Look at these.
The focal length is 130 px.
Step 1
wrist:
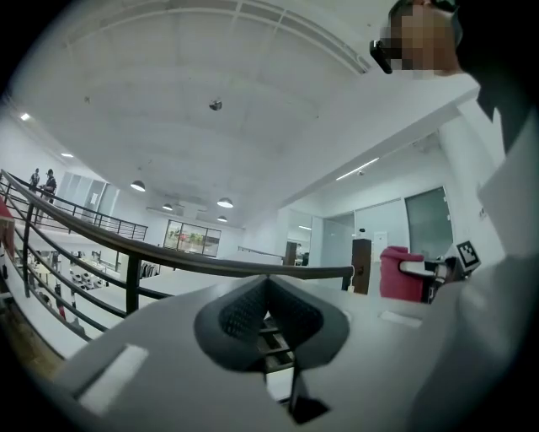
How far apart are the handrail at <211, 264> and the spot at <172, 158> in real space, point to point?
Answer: 4.57 meters
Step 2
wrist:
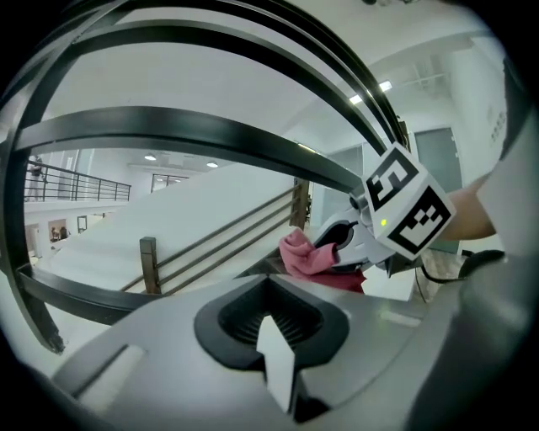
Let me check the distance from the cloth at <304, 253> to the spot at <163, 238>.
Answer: 1.59 meters
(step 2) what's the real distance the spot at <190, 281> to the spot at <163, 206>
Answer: 0.95 meters
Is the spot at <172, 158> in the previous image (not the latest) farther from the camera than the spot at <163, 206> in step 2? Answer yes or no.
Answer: yes
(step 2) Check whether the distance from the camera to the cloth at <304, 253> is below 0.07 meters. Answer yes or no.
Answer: no
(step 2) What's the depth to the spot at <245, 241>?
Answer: 1.66 meters
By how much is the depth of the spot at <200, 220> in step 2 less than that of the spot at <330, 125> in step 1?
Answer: 0.21 meters
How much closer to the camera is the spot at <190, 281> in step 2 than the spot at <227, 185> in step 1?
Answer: 3.52 meters
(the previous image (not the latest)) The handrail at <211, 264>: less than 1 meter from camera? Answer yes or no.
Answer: yes
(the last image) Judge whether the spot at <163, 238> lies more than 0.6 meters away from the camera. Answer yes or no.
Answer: yes
